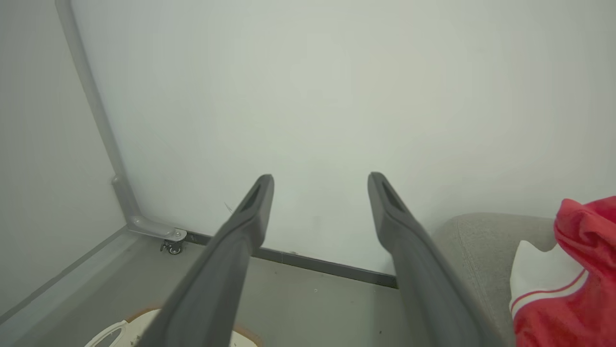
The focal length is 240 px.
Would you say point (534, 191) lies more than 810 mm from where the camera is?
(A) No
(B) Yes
A
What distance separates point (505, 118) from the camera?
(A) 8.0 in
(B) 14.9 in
B
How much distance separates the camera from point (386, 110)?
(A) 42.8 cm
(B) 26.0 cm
A
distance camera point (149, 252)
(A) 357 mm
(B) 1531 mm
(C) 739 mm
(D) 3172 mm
C
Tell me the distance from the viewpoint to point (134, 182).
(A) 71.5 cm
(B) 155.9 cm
A
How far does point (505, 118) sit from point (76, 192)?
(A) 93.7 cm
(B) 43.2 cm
A
